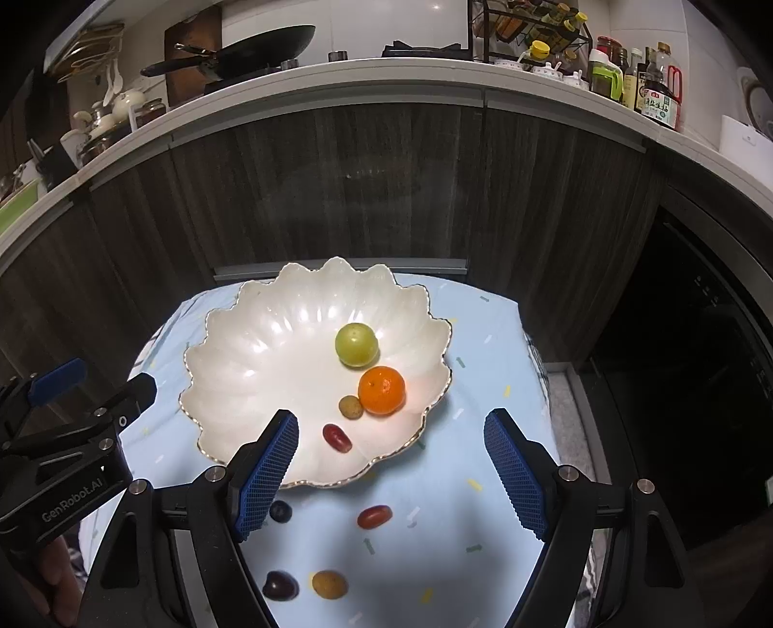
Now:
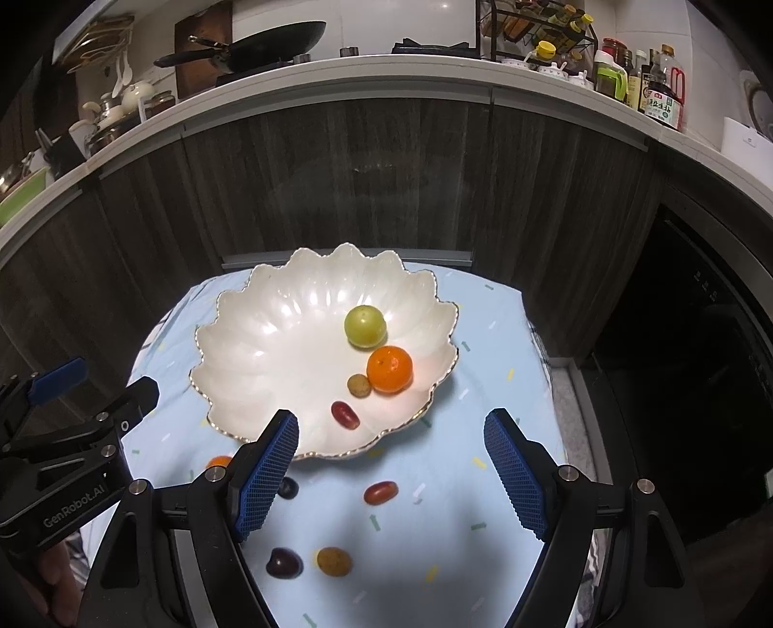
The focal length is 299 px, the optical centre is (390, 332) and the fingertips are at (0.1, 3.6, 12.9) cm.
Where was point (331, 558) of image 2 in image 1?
[326, 582]
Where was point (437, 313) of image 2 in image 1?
[431, 330]
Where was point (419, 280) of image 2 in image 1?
[411, 295]
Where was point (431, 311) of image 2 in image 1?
[424, 328]
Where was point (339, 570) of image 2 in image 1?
[334, 593]
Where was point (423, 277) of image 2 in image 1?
[415, 292]
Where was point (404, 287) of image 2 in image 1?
[396, 303]
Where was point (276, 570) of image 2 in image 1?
[272, 593]
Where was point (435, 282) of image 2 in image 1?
[427, 297]
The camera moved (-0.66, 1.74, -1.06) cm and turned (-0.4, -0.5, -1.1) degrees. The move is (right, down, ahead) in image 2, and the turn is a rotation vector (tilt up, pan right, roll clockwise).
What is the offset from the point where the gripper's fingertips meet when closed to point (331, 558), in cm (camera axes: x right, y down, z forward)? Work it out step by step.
Same point in image 1: (326, 582)
Lens distortion: too large to triangulate
Estimated depth: about 18.0 cm
Right of the camera: about -4.6 cm
Down from the camera: about 17.6 cm
From the fingertips = (right, down, depth) - fingertips = (-4.6, 17.6, 18.0) - (0.1, 3.6, 12.9) = (-4.7, 14.0, 5.1) cm
Is that point where the fingertips would close? no
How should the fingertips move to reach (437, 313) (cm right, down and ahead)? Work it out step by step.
Same point in image 1: (431, 330)
Lens distortion: small
Corrected for the turn = (431, 330) rotated by (0.4, 0.5, 1.1) degrees = (434, 329)
Shift in y = 329 - 313 = 16 px
Pixels from centre = 329 - 332 = -3 px
Depth = (focal length * move down - pixels from centre * move ahead) / shift = (299 * 1.74 - (-3) * (-1.06)) / 16 = (520.26 - 3.18) / 16 = 517.08 / 16 = 32.3 cm
Right of the camera = (x - centre x) * depth / focal length = (437 - 390) * 32.3 / 299 = 5.1 cm
Down from the camera = (y - centre y) * depth / focal length = (313 - 332) * 32.3 / 299 = -2.1 cm
From the fingertips = (right, down, depth) - fingertips = (5.1, -2.1, 32.3) - (0.1, 3.6, 12.9) = (5.0, -5.7, 19.4) cm
Is that point where the fingertips would close? no
